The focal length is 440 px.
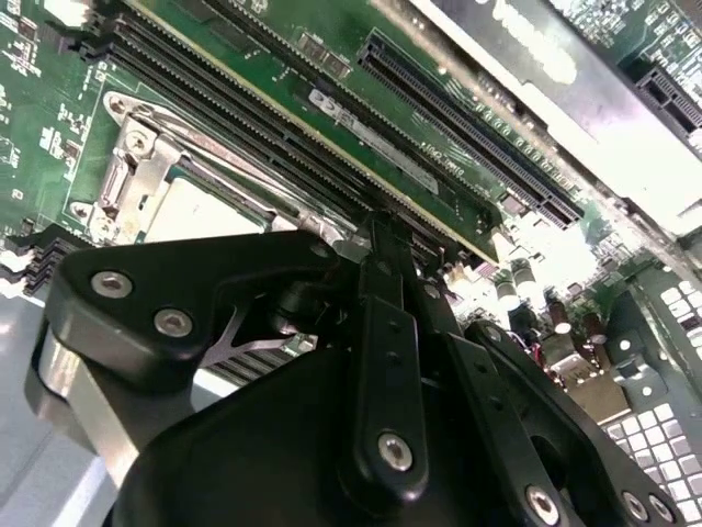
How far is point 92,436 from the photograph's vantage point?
71mm

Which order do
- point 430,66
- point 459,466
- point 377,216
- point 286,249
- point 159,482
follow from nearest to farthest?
1. point 159,482
2. point 459,466
3. point 286,249
4. point 430,66
5. point 377,216

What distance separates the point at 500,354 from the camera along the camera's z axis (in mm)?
112

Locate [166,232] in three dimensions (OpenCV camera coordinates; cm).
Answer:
(-7.3, -1.1, 17.2)

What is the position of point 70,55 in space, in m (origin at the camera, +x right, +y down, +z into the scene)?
(-0.092, -0.067, 0.142)

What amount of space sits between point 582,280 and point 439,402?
0.363 feet

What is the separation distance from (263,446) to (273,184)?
0.112m

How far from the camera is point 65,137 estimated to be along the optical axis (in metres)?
0.161

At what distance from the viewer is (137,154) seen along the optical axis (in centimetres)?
15.5

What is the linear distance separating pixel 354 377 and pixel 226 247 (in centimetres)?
4.2

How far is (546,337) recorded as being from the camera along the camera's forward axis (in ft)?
0.620

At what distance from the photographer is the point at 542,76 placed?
64mm

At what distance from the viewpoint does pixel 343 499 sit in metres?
0.062

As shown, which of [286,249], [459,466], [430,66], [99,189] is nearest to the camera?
[459,466]

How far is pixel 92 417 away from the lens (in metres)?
0.071

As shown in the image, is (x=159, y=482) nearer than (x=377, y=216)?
Yes

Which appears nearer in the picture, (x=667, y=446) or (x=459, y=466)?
(x=459, y=466)

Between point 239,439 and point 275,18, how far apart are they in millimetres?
116

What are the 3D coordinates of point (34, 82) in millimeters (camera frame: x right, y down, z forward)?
(-109, -62, 149)

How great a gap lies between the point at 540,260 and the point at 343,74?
100 millimetres

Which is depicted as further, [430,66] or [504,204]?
[504,204]

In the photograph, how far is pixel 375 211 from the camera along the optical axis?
0.506ft
